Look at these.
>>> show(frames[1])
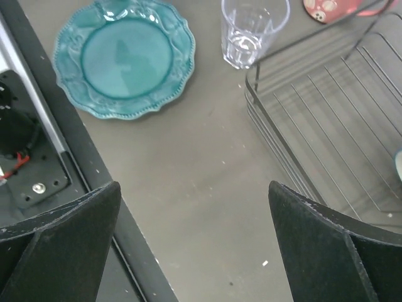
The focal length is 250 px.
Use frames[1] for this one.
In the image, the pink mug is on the right.
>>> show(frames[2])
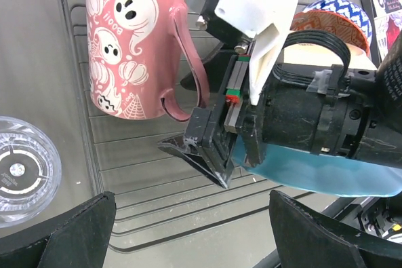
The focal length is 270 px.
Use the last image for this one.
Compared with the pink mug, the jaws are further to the right in the image.
